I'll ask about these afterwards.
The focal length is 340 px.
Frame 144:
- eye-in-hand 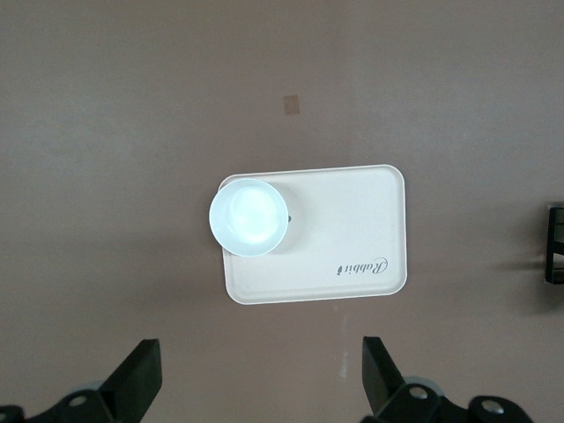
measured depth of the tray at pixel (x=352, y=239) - 57.3 centimeters
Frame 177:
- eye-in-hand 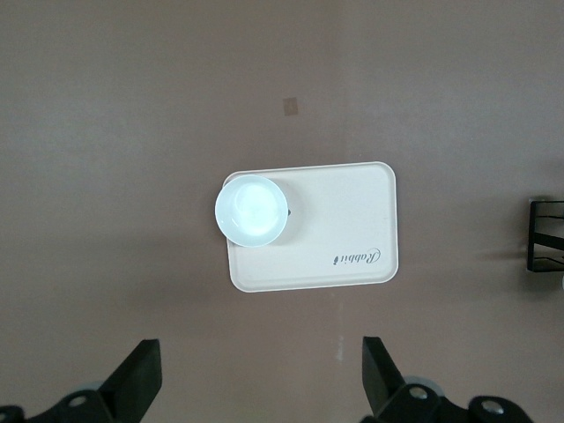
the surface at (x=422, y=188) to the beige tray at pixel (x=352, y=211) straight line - 13.1 centimeters
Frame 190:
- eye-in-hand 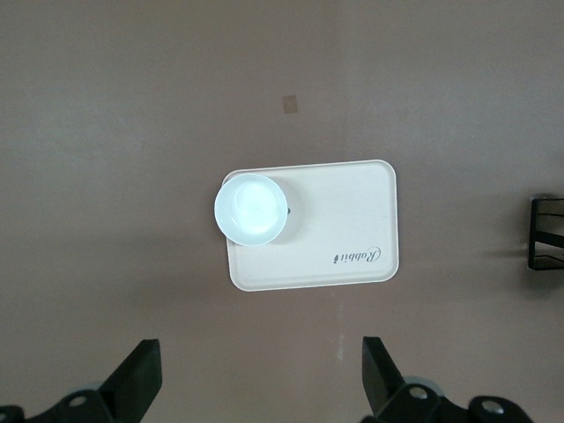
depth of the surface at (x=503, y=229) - 61.6 centimeters
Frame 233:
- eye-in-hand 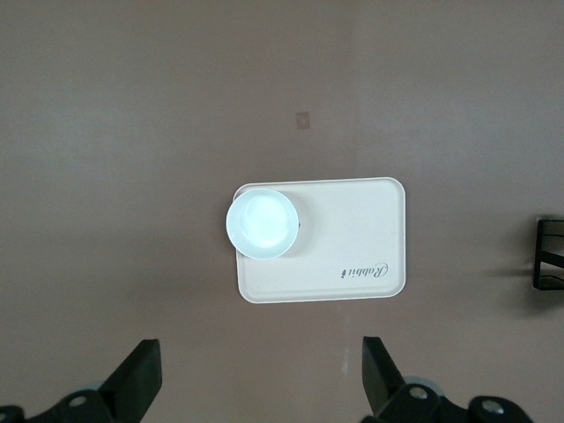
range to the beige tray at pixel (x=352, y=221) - 61.7 centimeters
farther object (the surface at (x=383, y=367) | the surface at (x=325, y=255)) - The surface at (x=325, y=255)
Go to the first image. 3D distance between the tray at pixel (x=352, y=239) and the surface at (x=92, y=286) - 45.2 centimeters
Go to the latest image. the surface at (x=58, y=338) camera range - 63.9 centimeters
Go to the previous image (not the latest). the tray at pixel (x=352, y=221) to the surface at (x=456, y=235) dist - 19.1 centimeters
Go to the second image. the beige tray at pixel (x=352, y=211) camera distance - 61.3 centimeters
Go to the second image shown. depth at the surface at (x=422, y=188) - 61.0 centimeters
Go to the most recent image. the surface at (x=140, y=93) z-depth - 59.2 centimeters
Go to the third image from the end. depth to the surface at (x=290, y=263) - 62.5 centimeters
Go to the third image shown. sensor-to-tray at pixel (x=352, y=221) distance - 61.2 centimeters
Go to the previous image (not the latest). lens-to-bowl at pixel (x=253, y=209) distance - 59.2 centimeters
